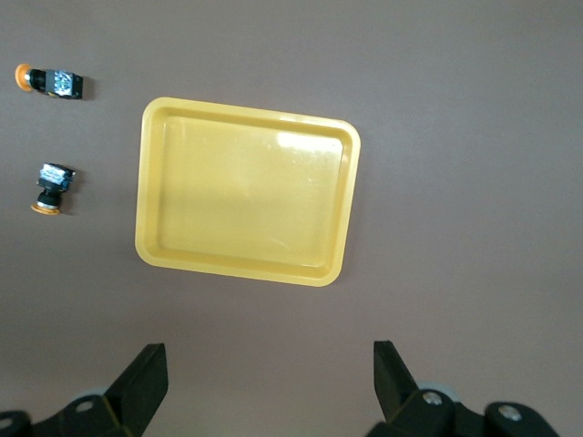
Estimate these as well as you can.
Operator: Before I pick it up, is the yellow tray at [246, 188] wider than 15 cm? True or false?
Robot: True
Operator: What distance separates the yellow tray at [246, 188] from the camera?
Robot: 57.2 cm
